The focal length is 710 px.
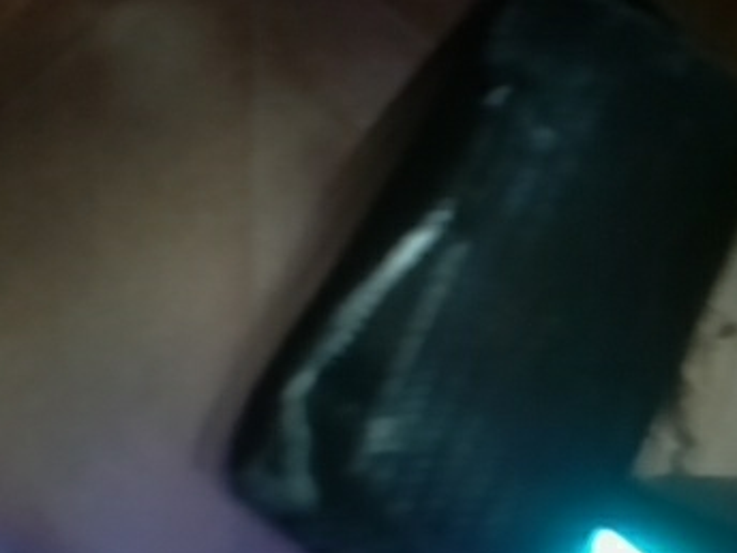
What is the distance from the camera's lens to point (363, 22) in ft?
0.319

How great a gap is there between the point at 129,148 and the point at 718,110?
0.231 ft

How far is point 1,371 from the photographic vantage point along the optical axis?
8.4cm

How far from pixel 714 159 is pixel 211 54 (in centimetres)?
6.2

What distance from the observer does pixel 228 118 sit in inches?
3.67

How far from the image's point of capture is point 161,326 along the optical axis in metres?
0.089

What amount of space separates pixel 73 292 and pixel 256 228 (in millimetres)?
25

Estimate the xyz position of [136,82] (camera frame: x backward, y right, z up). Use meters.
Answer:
(-0.091, -0.030, 0.026)

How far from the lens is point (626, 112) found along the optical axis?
0.271 feet

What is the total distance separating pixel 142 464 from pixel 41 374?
0.057 ft

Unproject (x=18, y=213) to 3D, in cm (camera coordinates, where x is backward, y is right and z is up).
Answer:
(-8.6, -4.5, 0.8)

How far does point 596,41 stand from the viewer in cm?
8.3

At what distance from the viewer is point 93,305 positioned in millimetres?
87

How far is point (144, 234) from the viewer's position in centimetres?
9.0

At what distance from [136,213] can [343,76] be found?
0.109ft

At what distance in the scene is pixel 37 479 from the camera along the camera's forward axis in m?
0.083

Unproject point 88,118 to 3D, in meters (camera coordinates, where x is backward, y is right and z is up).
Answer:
(-0.089, -0.036, 0.021)
